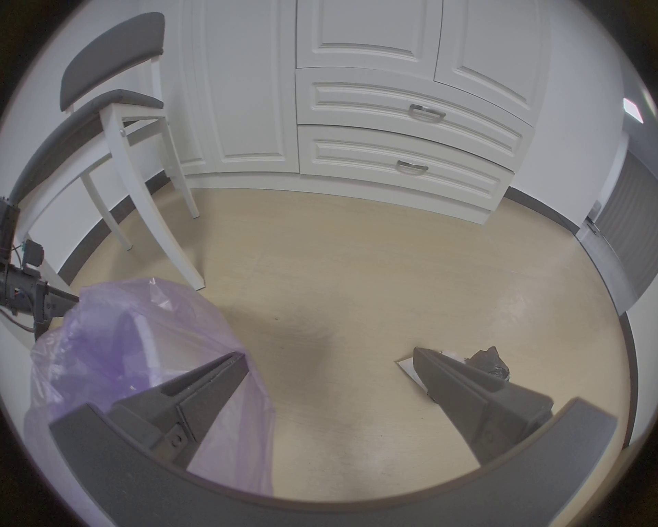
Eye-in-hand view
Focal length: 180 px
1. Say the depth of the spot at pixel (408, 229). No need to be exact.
~56cm
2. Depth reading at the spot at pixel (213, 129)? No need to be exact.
~51cm
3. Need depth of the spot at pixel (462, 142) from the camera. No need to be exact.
~41cm
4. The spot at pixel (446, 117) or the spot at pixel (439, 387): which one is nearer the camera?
the spot at pixel (439, 387)
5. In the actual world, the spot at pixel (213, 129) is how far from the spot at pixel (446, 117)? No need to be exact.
~82cm
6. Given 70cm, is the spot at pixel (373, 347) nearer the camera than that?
yes
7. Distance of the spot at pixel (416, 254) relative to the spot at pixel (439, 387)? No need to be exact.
~47cm
